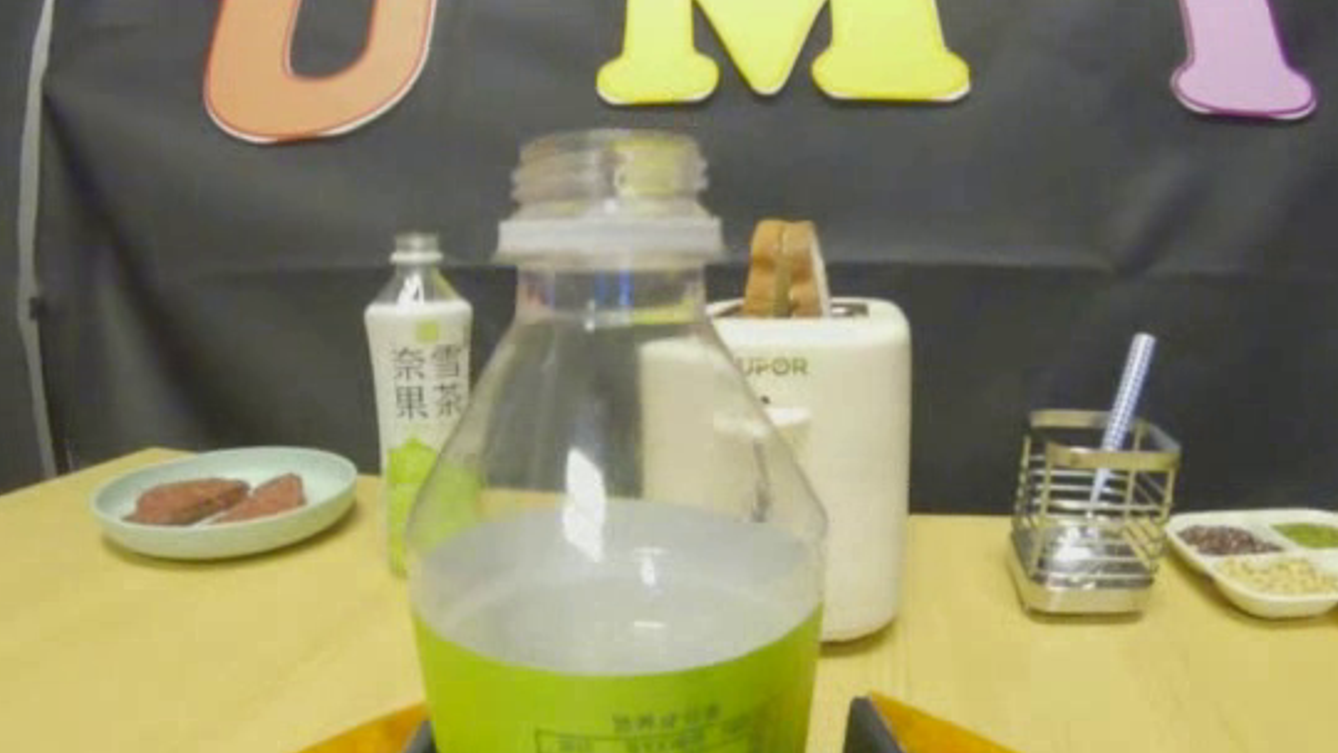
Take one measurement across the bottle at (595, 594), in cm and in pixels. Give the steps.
Physical size ≈ 6.0 cm
Edges: (410, 594), (818, 594)
Apparent size = 818 − 410 = 408 px
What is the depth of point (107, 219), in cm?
74.9
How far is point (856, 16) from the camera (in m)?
0.600
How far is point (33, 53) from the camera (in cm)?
71.1
